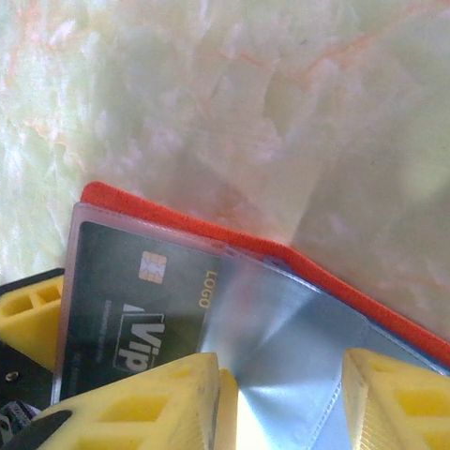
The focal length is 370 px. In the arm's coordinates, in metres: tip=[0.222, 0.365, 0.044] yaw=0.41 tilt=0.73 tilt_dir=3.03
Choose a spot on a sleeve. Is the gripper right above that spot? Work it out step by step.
Sleeve: at (290, 337)
Going straight down, the gripper lands at: (327, 338)
Error right in the image ≈ -0.013 m
Error up in the image ≈ -0.002 m
Image right, in the arm's axes = (cos(yaw), sin(yaw)) = (cos(0.41), sin(0.41)) = (0.917, 0.399)
Image up, in the arm's axes = (-sin(yaw), cos(yaw)) = (-0.399, 0.917)
Move = error right × image right + error up × image up = -0.013 × (0.917, 0.399) + (-0.002) × (-0.399, 0.917) = (-0.011, -0.007) m
Target = tip + move = (0.222, 0.365) + (-0.011, -0.007) = (0.211, 0.358) m
Length of the move = √((-0.011)² + (-0.007)²) = 0.013 m
Lined up (within 0.02 m)? 0.013 < 0.02, so yes
